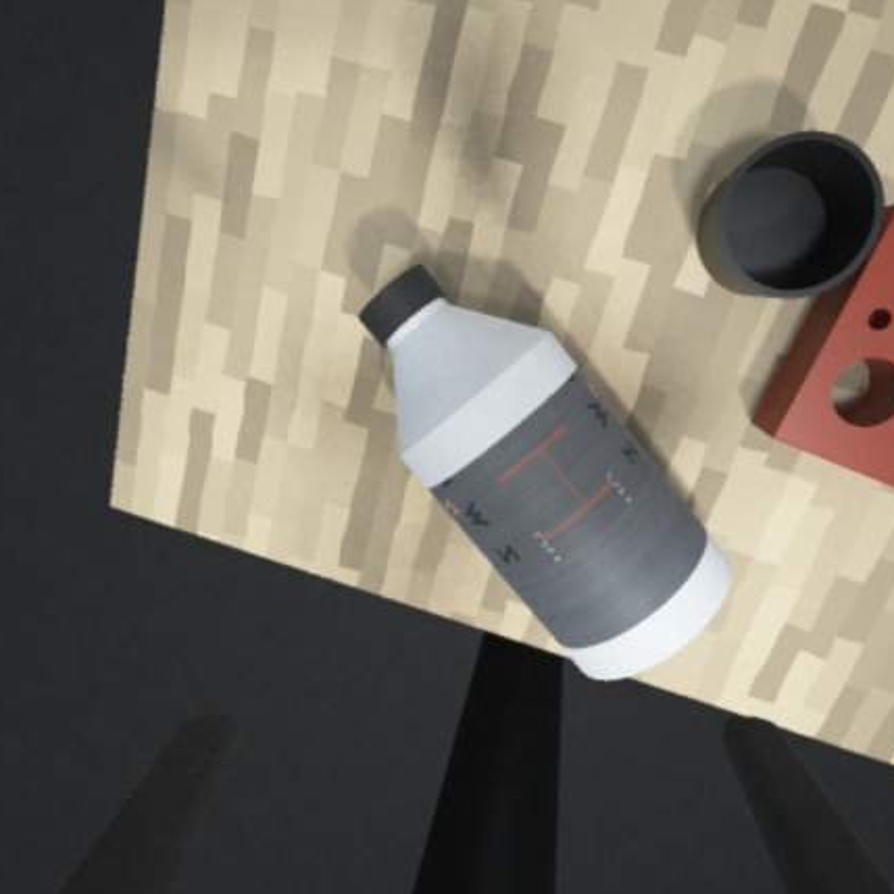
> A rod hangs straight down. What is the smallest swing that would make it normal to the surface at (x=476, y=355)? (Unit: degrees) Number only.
46
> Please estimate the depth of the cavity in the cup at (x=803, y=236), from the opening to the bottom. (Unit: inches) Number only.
1.5
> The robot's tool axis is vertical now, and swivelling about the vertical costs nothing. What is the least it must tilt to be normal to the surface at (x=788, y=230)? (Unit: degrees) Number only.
0
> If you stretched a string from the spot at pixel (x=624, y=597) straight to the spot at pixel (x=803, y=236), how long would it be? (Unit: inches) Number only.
5.8
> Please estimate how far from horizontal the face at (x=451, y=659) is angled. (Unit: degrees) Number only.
0
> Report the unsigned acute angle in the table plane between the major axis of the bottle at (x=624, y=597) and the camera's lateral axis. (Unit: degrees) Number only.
49
